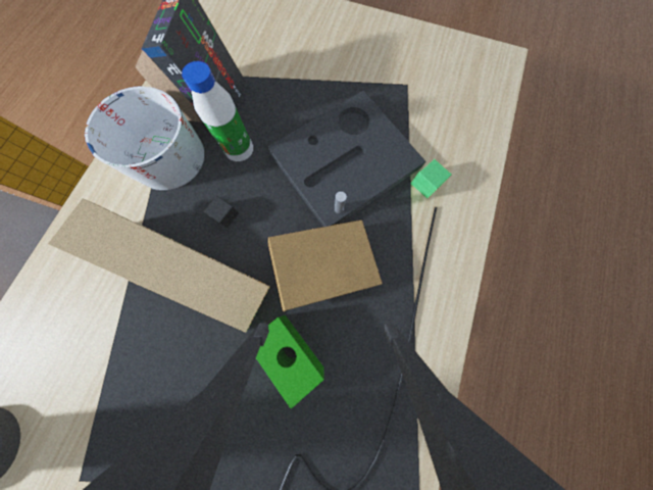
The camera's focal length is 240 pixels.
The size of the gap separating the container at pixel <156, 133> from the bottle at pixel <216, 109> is 1.1 in.
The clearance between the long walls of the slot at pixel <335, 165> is 0.7 in.
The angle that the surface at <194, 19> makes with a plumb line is 13°.
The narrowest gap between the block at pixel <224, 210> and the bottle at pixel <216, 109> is 2.9 in.
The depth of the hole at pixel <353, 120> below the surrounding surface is 0.5 in.
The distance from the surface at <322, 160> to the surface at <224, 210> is 6.4 in.
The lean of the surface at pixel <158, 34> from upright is 78°.
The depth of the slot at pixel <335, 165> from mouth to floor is 0.4 in.
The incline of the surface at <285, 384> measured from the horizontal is 0°.
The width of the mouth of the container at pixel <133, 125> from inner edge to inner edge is 4.7 in.
